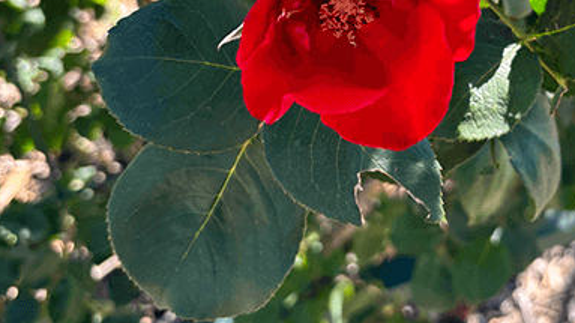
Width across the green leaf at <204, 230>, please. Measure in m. 0.058 m
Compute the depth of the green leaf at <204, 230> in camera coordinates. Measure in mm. 444 mm
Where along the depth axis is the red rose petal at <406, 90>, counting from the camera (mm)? 365 mm
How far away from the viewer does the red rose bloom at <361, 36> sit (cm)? 37.5 cm
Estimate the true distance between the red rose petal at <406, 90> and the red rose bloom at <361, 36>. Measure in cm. 2.2 cm
